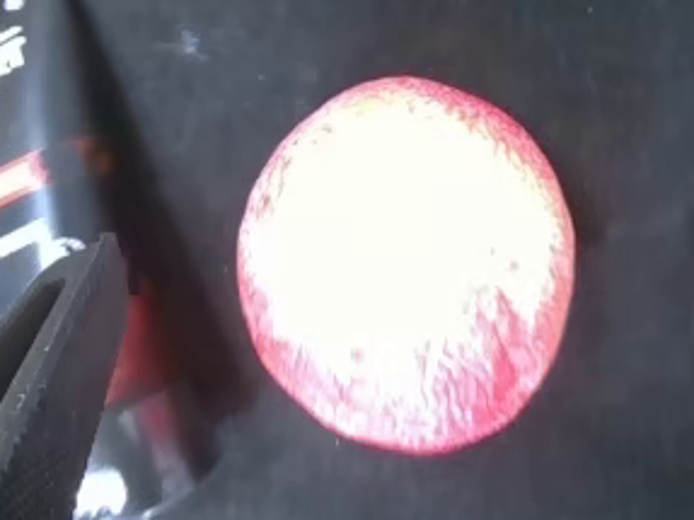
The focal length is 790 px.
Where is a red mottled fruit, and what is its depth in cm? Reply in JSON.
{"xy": [407, 240], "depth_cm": 12.9}
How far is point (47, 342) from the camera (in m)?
0.099
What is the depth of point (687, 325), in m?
0.192
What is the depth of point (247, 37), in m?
0.174
